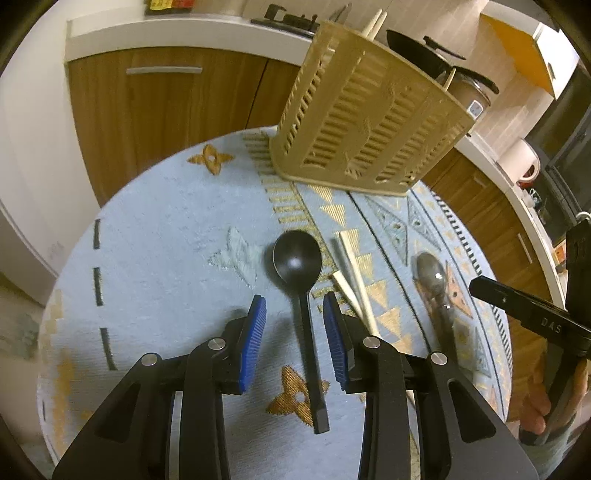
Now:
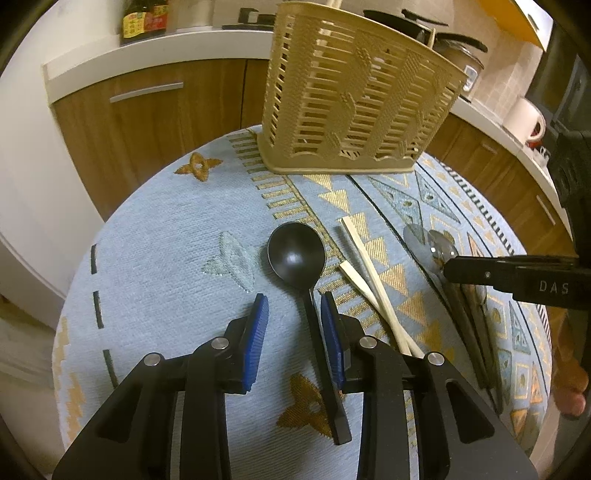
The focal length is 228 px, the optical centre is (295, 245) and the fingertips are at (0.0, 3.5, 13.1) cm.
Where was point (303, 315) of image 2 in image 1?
[297, 314]
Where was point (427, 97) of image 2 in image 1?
[434, 134]
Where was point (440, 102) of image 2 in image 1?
[444, 140]
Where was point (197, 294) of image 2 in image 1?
[202, 283]
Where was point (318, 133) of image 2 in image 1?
[330, 150]
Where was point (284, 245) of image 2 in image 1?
[288, 248]
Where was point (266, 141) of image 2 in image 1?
[280, 148]
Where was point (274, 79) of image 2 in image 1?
[301, 93]
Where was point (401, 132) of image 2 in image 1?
[404, 161]
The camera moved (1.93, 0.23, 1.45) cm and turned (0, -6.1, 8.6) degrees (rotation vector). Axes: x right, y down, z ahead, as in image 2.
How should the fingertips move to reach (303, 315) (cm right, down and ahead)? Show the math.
Same point in image 1: (297, 314)
Lens distortion: small
Corrected for the turn = (297, 314) rotated by (0, 6.1, -8.6) degrees = (332, 312)
Parallax in x = 332 − 303 = 29 px
Pixels from centre = 332 − 295 = 37 px
Depth = (focal length × move right − pixels from centre × move ahead) / parallax = (228 × 1.93 − 37 × 1.45) / 29 = (440.04 − 53.65) / 29 = 386.39 / 29 = 13.3 cm
Right of the camera = (x − centre x) × depth / focal length = (303 − 295) × 13.3 / 228 = 0.5 cm
Down from the camera = (y − centre y) × depth / focal length = (315 − 245) × 13.3 / 228 = 4.1 cm
From the fingertips = (right, down, depth) − fingertips = (0.5, 4.1, 13.3) − (0.0, 3.5, 13.1) = (0.5, 0.6, 0.2) cm
Is that point where the fingertips would close? yes
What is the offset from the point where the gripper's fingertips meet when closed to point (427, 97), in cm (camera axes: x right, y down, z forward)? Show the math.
Same point in image 1: (434, 134)
Lens distortion: too large to triangulate
Depth ≈ 14.9 cm
Right of the camera ≈ 12.1 cm
Down from the camera ≈ -13.6 cm
From the fingertips = (right, down, depth) − fingertips = (12.1, -13.6, 14.9) − (0.0, 3.5, 13.1) = (12.1, -17.1, 1.8) cm
Is that point where the fingertips would close? no
